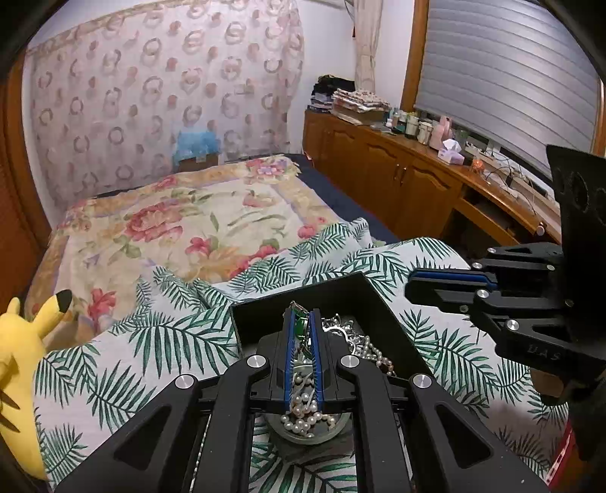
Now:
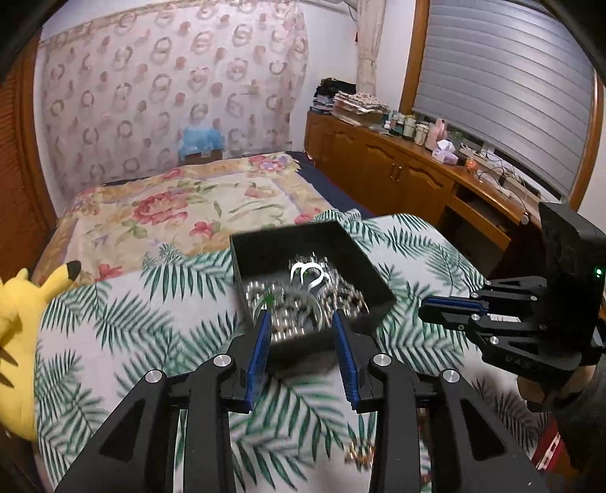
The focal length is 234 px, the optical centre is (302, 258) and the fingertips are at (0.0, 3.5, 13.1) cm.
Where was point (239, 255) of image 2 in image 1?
[239, 325]
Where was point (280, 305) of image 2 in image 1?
[298, 382]
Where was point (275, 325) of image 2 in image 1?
[294, 411]
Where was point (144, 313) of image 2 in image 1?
[139, 391]
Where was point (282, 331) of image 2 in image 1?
[302, 417]
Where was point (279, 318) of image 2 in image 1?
[298, 403]
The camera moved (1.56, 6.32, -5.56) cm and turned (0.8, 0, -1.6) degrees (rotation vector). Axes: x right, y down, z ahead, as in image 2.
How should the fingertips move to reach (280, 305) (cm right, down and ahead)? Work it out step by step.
In image 1: (298, 382)
Lens distortion: too large to triangulate
Estimated depth ≈ 22.7 cm
Right of the camera = (x − centre x) × depth ÷ focal length = (280 − 302) × 22.7 ÷ 234 = -2.1 cm
Down from the camera = (y − centre y) × depth ÷ focal length = (305 − 258) × 22.7 ÷ 234 = 4.6 cm
Offset = (right, down, depth) − fingertips = (-2.1, 4.6, 22.7) − (0.0, 3.5, 13.1) = (-2.1, 1.1, 9.6) cm
Between the fingers? no
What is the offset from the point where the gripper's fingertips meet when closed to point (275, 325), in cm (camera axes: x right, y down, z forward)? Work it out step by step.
In image 1: (294, 411)
Lens distortion: too large to triangulate
Estimated depth ≈ 21.2 cm
Right of the camera ≈ -2.6 cm
Down from the camera ≈ 6.3 cm
Offset = (right, down, depth) − fingertips = (-2.6, 6.3, 21.2) − (0.0, 3.5, 13.1) = (-2.6, 2.8, 8.1) cm
Between the fingers? no
